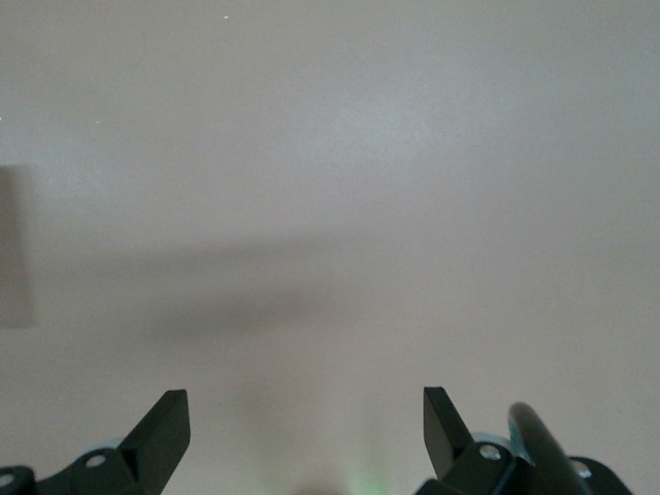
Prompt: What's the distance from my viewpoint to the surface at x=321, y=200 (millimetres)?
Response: 601 mm

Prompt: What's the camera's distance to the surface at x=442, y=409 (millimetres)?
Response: 130 mm

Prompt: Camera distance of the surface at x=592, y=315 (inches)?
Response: 25.0 in

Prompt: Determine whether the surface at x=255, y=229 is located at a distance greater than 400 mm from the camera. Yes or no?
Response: yes

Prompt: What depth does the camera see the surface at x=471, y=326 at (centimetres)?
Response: 63.6 cm

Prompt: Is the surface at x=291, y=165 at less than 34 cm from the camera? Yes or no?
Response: no

